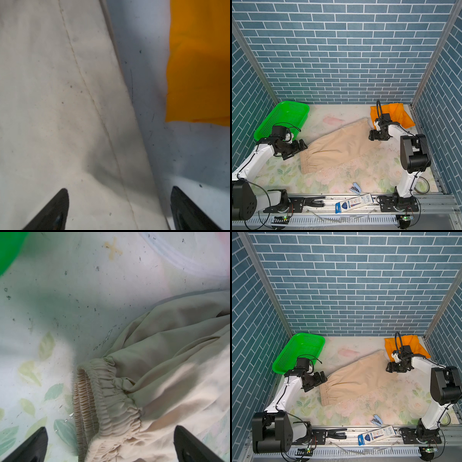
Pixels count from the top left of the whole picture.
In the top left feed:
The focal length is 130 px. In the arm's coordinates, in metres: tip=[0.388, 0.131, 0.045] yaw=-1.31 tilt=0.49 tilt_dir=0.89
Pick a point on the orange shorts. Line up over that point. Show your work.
Orange shorts: at (229, 69)
Where the gripper would land: (121, 179)
Offset right in the picture ≈ 0.072 m
Offset up in the picture ≈ 0.080 m
Picture right, in the arm's axes = (cos(yaw), sin(yaw)) = (cos(-1.31), sin(-1.31)) = (0.258, -0.966)
Picture up, in the arm's axes = (-sin(yaw), cos(yaw)) = (0.966, 0.258)
Move = offset right × picture right + offset up × picture up = 0.072 × (0.258, -0.966) + 0.080 × (0.966, 0.258) = (0.096, -0.049) m
New position = tip + move = (0.388, 0.131) + (0.096, -0.049) = (0.484, 0.082) m
Distance to move = √(0.096² + (-0.049)²) = 0.108 m
Already lined up (within 0.02 m)? 0.108 ≥ 0.02, so no
